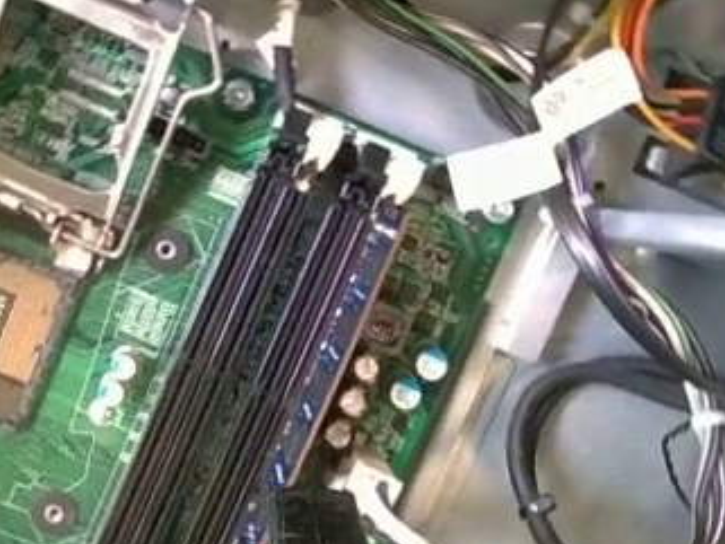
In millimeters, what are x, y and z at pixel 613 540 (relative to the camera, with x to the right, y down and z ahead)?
(70, 76, 266)

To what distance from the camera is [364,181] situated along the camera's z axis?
0.216 meters

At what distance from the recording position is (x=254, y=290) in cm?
22.4

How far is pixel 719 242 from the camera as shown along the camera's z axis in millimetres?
173

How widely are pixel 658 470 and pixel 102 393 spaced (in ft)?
0.513

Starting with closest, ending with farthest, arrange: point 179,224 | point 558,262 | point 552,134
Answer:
point 552,134 < point 179,224 < point 558,262

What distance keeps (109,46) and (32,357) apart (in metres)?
0.082

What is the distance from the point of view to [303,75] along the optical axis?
0.771 ft

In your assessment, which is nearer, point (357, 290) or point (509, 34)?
point (357, 290)

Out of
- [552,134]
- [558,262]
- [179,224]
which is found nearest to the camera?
[552,134]

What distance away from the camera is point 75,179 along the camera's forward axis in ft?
0.721

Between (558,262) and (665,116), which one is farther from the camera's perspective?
(558,262)

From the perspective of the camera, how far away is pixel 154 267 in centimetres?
22.5

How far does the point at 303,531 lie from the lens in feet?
0.454

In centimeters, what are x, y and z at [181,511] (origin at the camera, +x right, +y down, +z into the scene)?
(-4.7, 6.2, 22.9)

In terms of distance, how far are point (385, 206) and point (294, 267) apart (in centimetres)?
2.8

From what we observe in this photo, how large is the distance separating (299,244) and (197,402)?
0.156 feet

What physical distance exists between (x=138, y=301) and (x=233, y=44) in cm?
7.2

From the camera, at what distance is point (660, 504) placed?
10.46 inches

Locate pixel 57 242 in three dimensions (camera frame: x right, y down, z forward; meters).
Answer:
(-0.077, -0.007, 0.219)

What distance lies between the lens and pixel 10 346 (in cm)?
21.9

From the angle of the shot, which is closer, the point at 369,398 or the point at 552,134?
the point at 552,134

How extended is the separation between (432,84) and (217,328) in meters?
0.086
